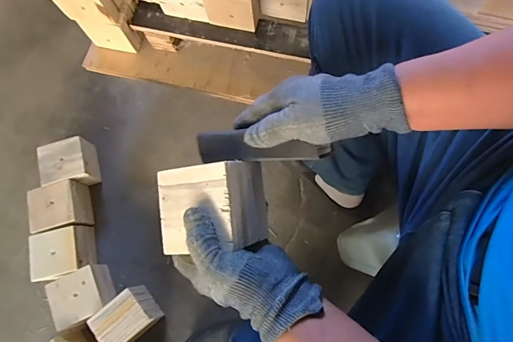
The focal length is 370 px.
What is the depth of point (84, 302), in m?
0.723
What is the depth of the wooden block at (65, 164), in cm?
84.2
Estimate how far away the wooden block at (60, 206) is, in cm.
81.7
